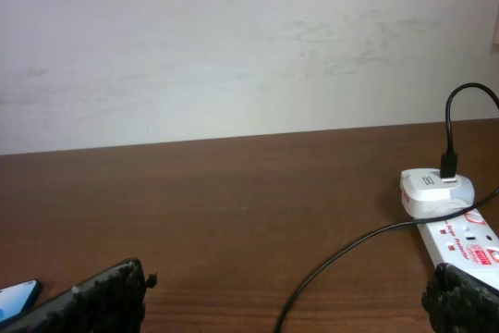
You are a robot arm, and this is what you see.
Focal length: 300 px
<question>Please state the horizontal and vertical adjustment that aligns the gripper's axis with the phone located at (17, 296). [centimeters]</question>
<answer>left 28.5, down 18.1</answer>
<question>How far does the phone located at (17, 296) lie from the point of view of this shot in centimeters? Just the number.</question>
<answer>31.0</answer>
